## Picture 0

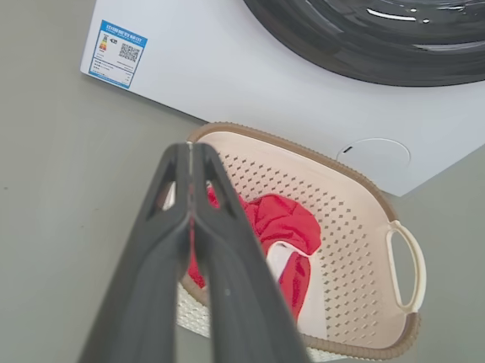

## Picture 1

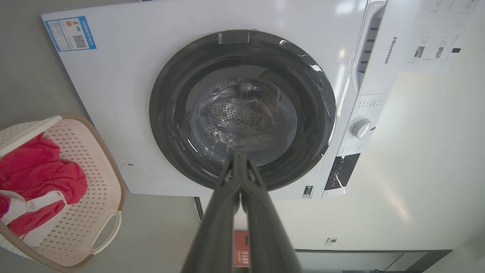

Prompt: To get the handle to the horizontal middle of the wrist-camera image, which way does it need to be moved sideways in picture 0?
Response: Left

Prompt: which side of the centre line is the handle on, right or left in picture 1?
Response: Left

